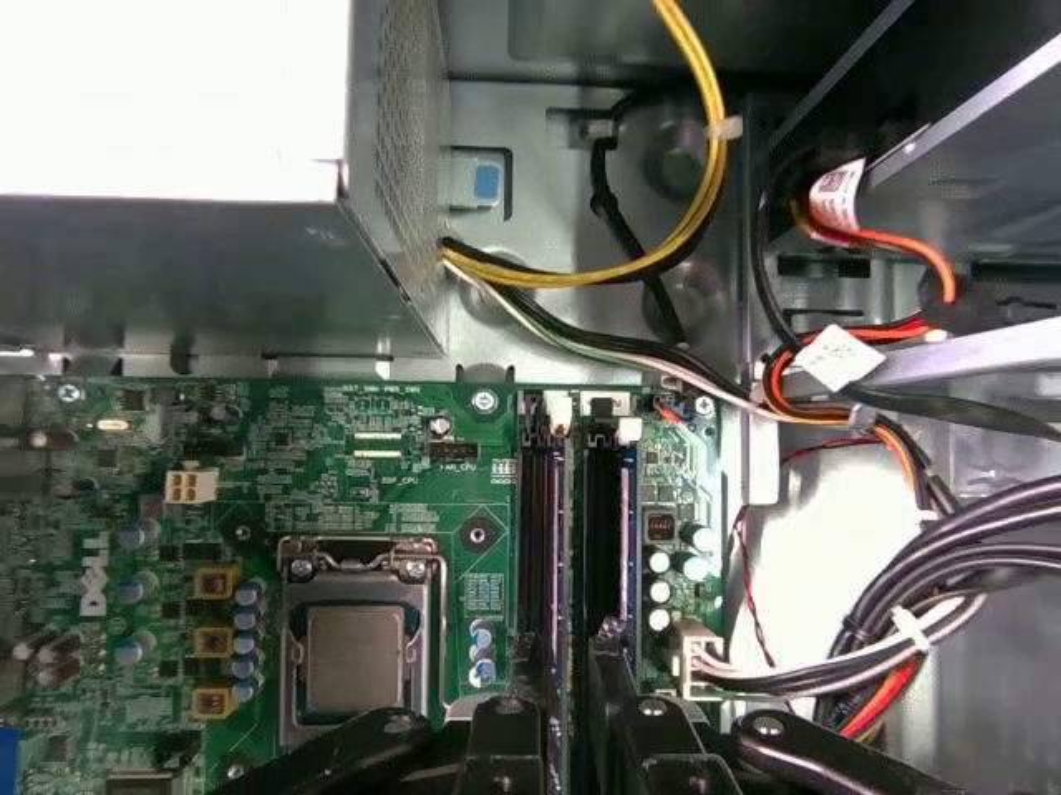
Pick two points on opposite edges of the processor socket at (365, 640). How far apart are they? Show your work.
Physical span ≈ 5.0 cm
Endpoints: (280, 642), (441, 639)
Span in pixels = √((441 − 280)² + (642 − 639)²) = 161 px
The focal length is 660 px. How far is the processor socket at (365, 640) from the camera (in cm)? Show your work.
Depth = focal length × physical span / span in pixels = 660 × 5.0 / 161 = 20.5 cm
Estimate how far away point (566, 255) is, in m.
0.23
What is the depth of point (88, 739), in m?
0.20
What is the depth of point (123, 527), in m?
0.20
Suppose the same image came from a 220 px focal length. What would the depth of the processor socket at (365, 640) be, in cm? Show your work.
Depth = focal length × physical span / span in pixels = 220 × 5.0 / 161 = 6.8 cm
